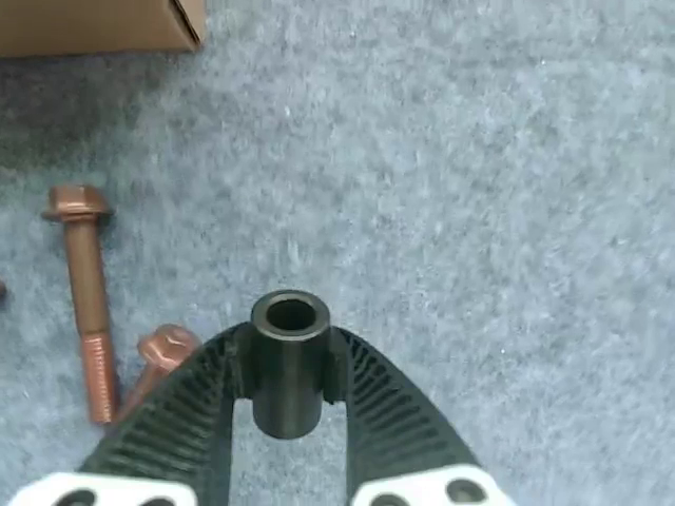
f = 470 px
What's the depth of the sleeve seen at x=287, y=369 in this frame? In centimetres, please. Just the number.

11.0

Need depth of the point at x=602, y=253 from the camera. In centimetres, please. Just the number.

15.3

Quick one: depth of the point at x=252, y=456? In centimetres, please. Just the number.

15.2

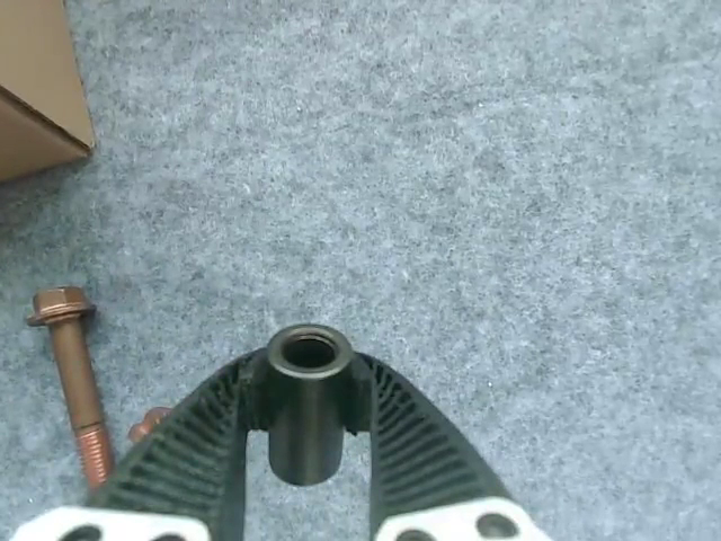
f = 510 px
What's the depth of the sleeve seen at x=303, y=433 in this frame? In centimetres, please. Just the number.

11.3

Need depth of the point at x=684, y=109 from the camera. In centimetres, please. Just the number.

17.3

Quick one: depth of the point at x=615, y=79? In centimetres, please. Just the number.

17.6

